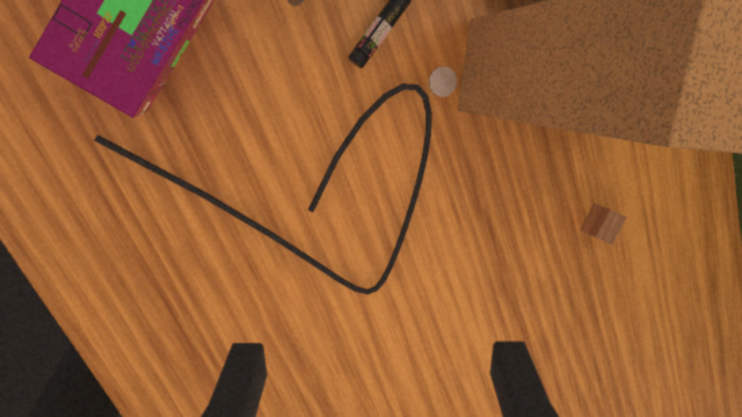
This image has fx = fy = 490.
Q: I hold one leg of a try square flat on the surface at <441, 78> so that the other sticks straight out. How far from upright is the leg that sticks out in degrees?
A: 0
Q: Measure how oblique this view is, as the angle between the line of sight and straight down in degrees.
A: 21
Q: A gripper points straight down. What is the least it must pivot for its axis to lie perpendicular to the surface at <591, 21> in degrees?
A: 90
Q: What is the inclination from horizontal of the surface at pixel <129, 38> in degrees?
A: 0
